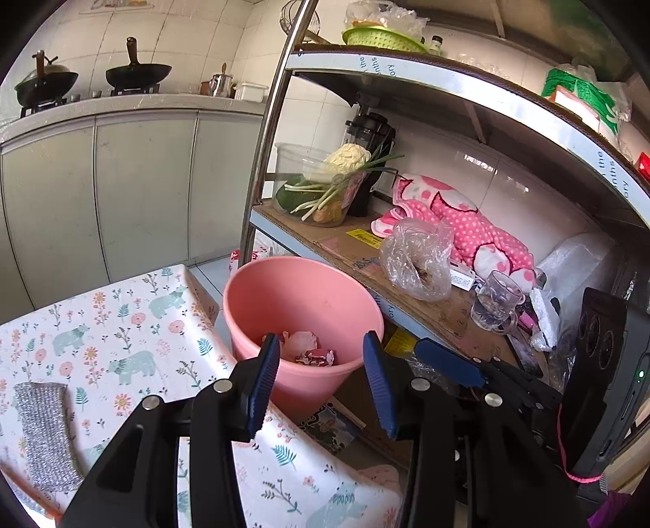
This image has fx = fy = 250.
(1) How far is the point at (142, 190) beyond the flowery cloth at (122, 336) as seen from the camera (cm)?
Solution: 46.1
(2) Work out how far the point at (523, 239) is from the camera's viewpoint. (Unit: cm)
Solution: 53.7
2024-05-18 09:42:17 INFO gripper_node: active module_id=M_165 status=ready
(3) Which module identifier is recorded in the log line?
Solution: M_165
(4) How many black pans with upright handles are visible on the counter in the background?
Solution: Two pans
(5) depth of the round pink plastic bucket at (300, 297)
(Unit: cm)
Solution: 45.5
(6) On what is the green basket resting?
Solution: The green basket is resting on the upper shelf of the rack.
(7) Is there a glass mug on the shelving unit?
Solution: Yes, there is.
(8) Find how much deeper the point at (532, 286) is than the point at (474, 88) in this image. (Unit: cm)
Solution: 21.0
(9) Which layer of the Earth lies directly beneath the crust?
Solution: The mantle
